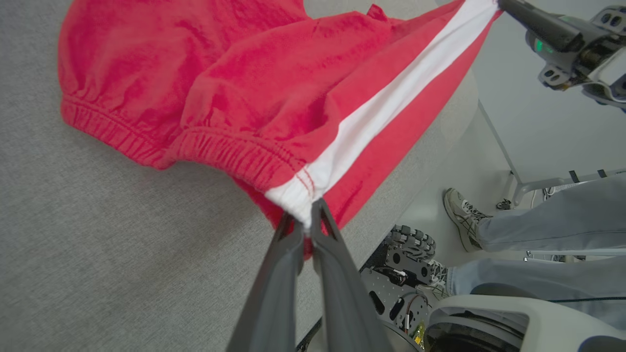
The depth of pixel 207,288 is 19.0 cm.
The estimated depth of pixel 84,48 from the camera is 14.5 cm.
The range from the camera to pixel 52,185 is 14.5 cm.
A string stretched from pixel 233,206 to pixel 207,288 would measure 6.9 cm.
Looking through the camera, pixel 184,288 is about 18.0 cm away.
